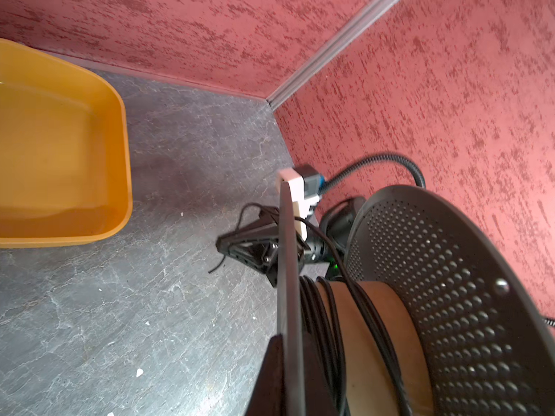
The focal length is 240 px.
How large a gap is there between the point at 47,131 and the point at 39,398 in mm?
320

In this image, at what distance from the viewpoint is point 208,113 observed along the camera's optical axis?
0.623 meters

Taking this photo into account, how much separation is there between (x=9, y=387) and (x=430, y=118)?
2.876ft

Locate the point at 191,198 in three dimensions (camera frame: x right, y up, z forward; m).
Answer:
(-0.173, 0.018, 0.508)

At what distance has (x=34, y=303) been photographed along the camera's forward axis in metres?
0.307

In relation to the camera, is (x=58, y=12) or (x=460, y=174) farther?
(x=460, y=174)

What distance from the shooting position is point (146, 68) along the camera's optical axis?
1.770 feet

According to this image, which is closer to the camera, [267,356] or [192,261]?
[267,356]

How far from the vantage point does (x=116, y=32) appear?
440 millimetres

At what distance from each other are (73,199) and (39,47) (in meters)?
0.255

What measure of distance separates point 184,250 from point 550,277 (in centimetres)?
83.0

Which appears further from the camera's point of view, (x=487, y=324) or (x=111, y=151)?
(x=111, y=151)

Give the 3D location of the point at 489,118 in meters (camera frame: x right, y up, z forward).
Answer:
(0.510, 0.201, 0.562)

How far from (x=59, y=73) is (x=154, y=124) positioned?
0.154m

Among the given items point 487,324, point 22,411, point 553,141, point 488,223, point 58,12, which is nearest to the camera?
point 487,324

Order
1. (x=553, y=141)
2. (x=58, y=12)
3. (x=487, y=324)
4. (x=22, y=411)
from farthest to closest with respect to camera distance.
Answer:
(x=553, y=141)
(x=58, y=12)
(x=22, y=411)
(x=487, y=324)

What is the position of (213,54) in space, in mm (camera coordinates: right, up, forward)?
(-147, 335, 582)

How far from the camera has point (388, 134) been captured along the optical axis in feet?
2.303

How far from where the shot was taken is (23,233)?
0.316m

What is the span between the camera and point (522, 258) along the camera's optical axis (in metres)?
0.574

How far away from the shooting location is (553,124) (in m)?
0.502

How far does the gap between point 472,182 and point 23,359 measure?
2.868 feet

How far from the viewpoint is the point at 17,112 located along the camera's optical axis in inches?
13.86
